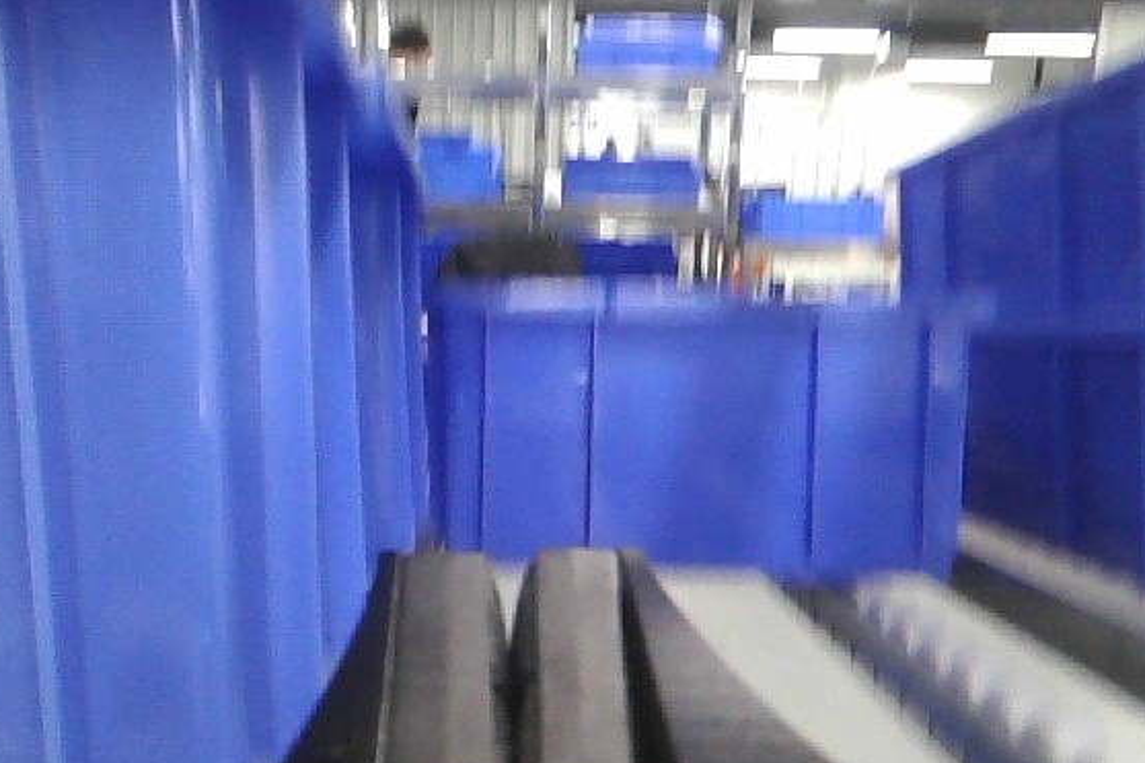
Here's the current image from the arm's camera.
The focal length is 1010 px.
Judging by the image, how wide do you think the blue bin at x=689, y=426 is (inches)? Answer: 6.2 inches
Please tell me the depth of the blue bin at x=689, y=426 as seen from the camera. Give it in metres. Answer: 0.588 metres
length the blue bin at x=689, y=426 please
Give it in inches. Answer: 11.9 inches
